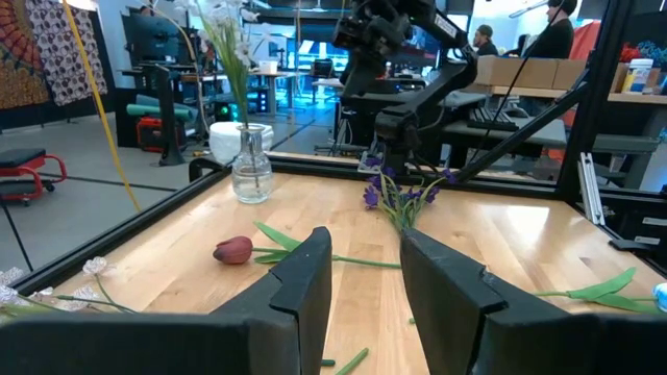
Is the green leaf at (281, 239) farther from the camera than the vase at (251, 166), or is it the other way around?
vase

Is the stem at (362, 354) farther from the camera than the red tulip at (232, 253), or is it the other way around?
red tulip

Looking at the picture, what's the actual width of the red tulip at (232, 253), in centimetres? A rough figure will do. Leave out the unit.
4

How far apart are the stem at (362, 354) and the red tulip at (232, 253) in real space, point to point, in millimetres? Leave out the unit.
198

